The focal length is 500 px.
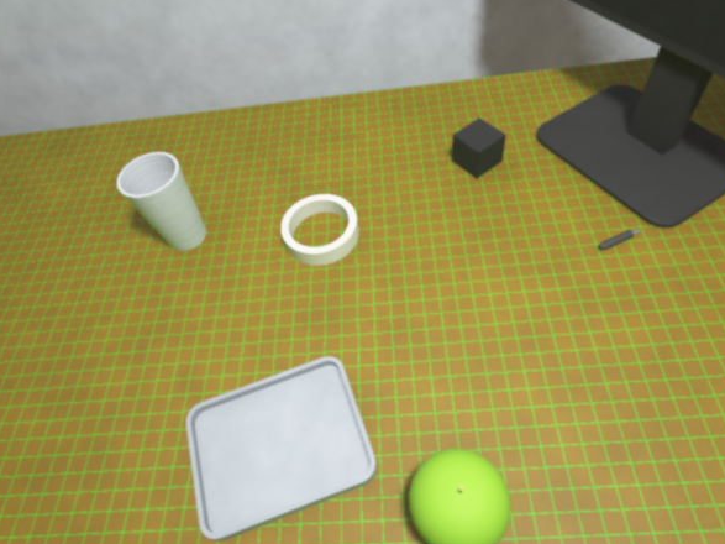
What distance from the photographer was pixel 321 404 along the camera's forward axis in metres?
0.502

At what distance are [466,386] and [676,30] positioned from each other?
0.428 meters

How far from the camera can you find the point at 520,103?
2.385 ft

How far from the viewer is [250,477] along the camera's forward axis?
47.0cm

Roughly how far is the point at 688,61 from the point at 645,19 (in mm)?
65

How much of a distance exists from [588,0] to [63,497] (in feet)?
2.567

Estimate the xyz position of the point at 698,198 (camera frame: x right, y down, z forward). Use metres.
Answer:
(0.389, -0.085, 0.580)

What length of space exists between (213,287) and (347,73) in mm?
591

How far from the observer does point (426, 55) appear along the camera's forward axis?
0.971 metres

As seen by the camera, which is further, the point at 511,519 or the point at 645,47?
the point at 645,47

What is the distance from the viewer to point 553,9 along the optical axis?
0.903m

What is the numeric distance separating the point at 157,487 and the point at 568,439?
389mm

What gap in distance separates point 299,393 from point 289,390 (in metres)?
0.012

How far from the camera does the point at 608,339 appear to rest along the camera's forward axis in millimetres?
507

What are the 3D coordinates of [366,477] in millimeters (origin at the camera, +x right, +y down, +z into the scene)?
(3, 184, 446)

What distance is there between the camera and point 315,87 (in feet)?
3.358

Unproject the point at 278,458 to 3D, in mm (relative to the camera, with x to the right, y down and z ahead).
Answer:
(-80, 177, 477)

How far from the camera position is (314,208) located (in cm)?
64.5

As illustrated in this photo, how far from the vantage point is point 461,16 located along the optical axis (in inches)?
35.86
